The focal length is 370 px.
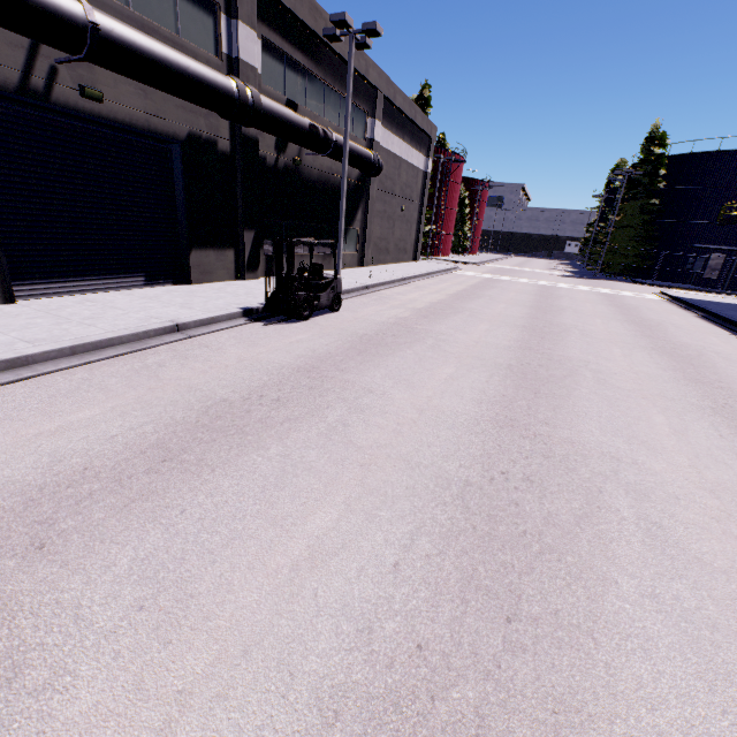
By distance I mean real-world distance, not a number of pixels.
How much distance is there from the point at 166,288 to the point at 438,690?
42.8ft

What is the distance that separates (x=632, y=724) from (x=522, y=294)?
2099 cm

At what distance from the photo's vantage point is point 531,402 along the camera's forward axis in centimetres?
664

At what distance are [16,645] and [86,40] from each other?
11.0 meters

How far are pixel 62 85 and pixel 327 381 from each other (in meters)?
9.72

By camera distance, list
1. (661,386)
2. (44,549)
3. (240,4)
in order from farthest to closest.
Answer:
(240,4)
(661,386)
(44,549)

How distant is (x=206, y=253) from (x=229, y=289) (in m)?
1.78

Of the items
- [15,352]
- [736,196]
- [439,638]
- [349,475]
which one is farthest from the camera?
[736,196]

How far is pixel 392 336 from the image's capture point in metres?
9.99

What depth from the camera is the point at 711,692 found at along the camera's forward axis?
2426 millimetres

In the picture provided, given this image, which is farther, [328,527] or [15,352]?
[15,352]

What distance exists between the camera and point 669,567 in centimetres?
338

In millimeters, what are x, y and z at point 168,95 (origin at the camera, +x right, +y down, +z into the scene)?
(-5943, -8135, 10961)

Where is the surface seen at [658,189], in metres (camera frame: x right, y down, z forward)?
(29.03, -17.95, 36.94)

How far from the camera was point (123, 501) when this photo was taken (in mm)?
3555

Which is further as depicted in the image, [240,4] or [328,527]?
[240,4]

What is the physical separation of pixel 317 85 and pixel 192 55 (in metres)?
7.22

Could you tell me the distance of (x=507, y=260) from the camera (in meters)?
58.0

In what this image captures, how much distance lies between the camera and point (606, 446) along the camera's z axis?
5383 millimetres

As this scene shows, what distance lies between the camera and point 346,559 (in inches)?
124

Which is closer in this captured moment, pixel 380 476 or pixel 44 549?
pixel 44 549

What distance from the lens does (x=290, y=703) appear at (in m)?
2.18

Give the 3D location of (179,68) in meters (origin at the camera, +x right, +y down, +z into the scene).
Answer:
(-4.93, -7.81, 9.59)
